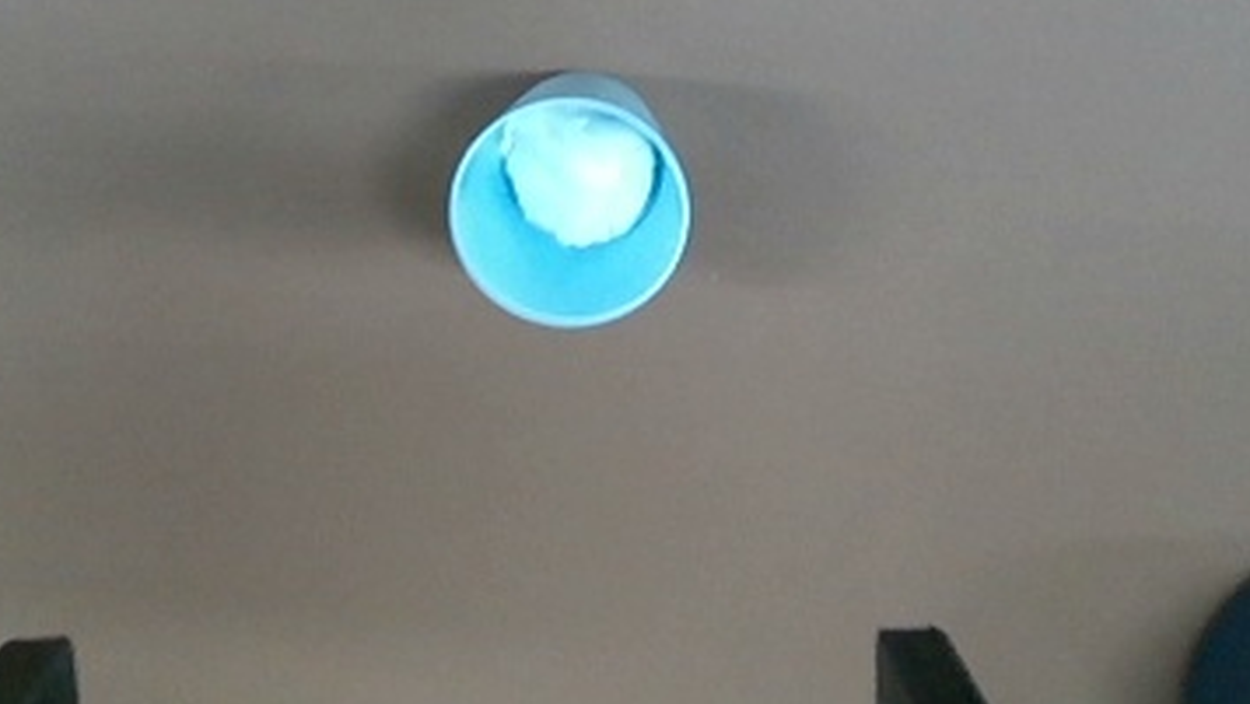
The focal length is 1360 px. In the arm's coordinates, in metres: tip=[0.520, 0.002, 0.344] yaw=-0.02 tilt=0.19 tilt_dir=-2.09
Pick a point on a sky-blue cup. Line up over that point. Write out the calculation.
Sky-blue cup: at (551, 281)
Where the gripper would land: (617, 54)
Offset right in the image ≈ -0.022 m
Offset up in the image ≈ -0.072 m
Image right, in the arm's axes = (cos(yaw), sin(yaw)) = (cos(-0.02), sin(-0.02)) = (1.000, -0.020)
Image up, in the arm's axes = (-sin(yaw), cos(yaw)) = (0.020, 1.000)
Move = offset right · image right + offset up · image up = -0.022 · (1.000, -0.020) + (-0.072) · (0.020, 1.000) = (-0.023, -0.072) m
Goal = tip + move = (0.520, 0.002) + (-0.023, -0.072) = (0.497, -0.070) m
Length of the move = √((-0.023)² + (-0.072)²) = 0.076 m
Lined up before the move (within 0.02 m)? 0.076 ≥ 0.02, so no
